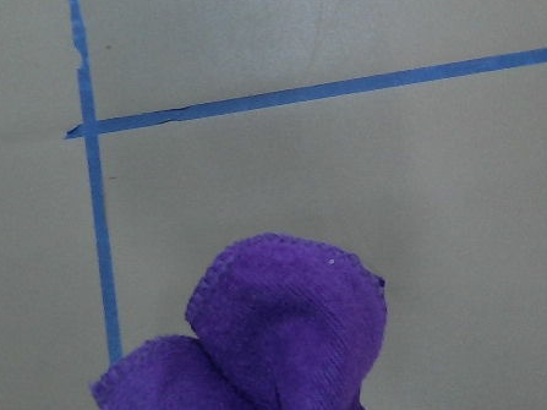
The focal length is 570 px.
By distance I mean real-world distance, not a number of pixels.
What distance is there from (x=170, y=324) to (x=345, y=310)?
0.23 m

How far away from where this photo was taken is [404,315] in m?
0.38

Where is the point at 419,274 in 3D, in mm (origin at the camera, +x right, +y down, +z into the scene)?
(97, 47, 380)

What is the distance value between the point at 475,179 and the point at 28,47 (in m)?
0.33

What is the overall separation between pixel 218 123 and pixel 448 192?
16.5cm

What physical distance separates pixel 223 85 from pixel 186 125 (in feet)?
0.13

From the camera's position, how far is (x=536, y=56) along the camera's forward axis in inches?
15.48

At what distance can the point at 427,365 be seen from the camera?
37.3 centimetres

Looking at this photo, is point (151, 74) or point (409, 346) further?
point (151, 74)

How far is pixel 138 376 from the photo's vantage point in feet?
0.63

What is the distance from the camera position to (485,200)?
38.4 centimetres

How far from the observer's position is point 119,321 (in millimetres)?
387

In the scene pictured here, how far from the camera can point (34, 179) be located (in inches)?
15.79

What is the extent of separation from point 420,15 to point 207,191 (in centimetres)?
19.2

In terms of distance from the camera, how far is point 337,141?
394 mm

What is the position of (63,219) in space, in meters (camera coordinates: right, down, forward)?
(-0.149, 0.010, 0.397)

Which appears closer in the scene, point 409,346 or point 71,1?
point 409,346

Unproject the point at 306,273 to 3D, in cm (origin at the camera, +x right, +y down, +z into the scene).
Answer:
(1.1, 2.3, 18.9)

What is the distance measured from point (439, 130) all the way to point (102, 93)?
23.8cm

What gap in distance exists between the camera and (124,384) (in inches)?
7.52

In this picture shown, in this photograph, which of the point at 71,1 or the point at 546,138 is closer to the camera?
the point at 546,138
